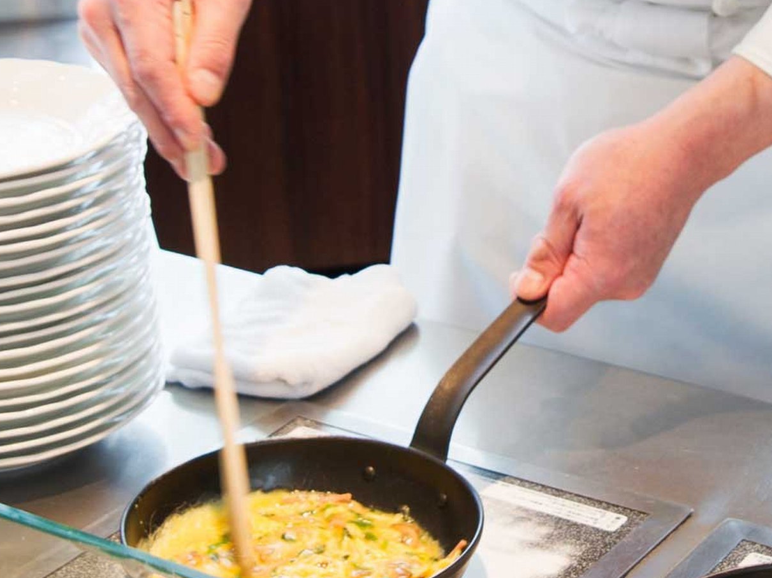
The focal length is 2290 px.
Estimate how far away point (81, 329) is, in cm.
133.6
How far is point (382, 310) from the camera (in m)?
1.543
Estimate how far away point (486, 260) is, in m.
1.800
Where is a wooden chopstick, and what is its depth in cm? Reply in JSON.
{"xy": [220, 366], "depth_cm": 122.7}
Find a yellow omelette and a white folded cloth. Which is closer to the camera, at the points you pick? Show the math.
Yellow omelette: at (301, 550), depth: about 122.0 cm
White folded cloth: at (300, 331), depth: about 150.6 cm
Comparison: 122.0 < 150.6
Closer to the camera: yellow omelette
